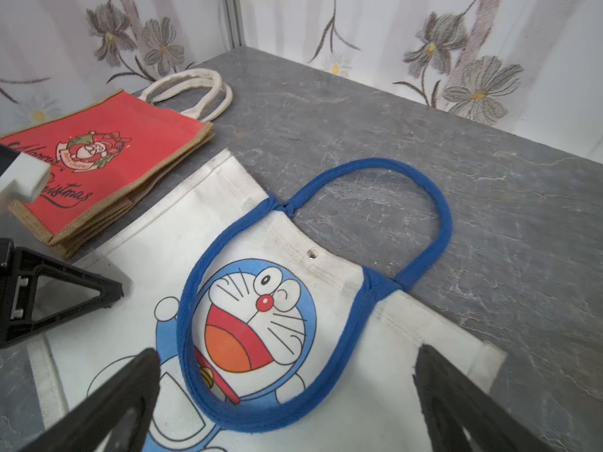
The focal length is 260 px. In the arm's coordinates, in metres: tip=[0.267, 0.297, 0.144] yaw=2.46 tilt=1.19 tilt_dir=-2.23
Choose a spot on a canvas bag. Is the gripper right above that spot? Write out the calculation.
Canvas bag: at (369, 416)
Where the gripper would land: (293, 412)
Error right in the image ≈ 0.058 m
Error up in the image ≈ 0.000 m
Image right, in the arm's axes = (cos(yaw), sin(yaw)) = (cos(2.46), sin(2.46)) = (-0.777, 0.630)
Image up, in the arm's axes = (-sin(yaw), cos(yaw)) = (-0.630, -0.777)
Move = error right × image right + error up × image up = 0.058 × (-0.777, 0.630) + 0.000 × (-0.630, -0.777) = (-0.045, 0.037) m
New position = tip + move = (0.267, 0.297) + (-0.045, 0.037) = (0.222, 0.334) m
Distance to move = √((-0.045)² + 0.037²) = 0.058 m
Lined up (within 0.02 m)? 0.058 ≥ 0.02, so no
